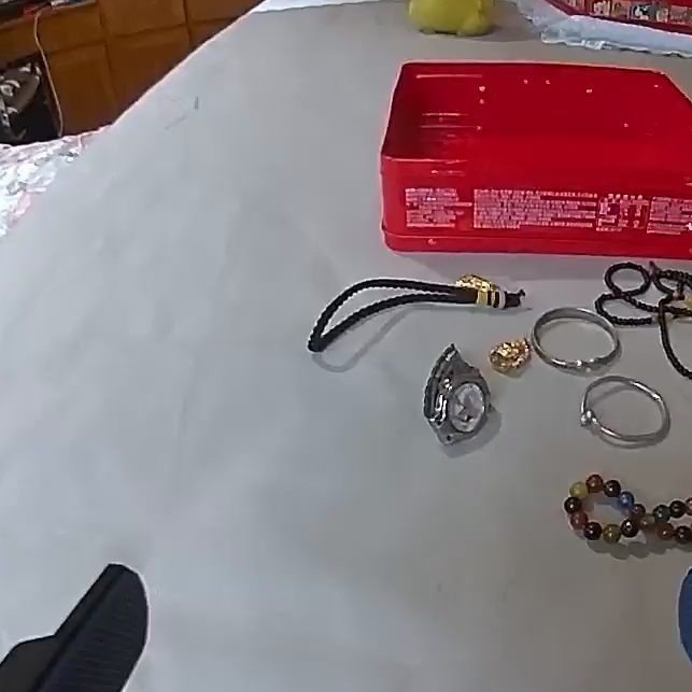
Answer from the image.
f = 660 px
Q1. Is the watch wider than 90 millimeters in width?
A1. nope

Q2. In camera-relative terms, what left/right, up/down and forward/back movement carries the gold charm seen at 511,356 to the position of the watch seen at 457,399?
A2. left by 30 millimeters, then down by 22 millimeters, then back by 18 millimeters

